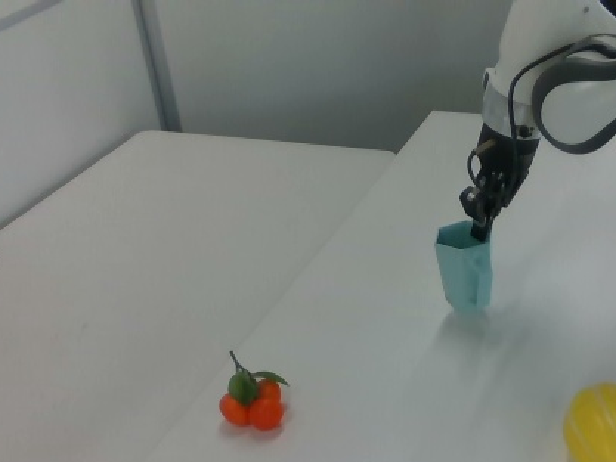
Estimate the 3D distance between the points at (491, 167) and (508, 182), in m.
0.06
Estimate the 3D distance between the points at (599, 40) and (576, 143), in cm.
12.3
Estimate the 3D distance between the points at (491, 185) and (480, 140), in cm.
5.8
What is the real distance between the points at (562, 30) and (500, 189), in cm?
22.7
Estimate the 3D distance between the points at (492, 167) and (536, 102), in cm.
17.1
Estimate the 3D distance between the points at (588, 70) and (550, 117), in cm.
6.1
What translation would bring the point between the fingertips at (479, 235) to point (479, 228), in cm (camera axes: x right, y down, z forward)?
-0.3, -0.6, -2.7
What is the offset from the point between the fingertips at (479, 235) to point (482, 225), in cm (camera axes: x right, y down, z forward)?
0.1, -1.0, -3.2
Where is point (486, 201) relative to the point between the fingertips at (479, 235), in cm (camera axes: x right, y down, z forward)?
0.3, -3.7, -5.9
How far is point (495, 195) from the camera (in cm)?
117.0
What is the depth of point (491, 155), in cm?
112.0
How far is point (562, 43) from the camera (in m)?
1.00
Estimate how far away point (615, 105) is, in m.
0.92
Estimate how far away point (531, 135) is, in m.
1.08
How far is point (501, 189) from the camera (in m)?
1.16
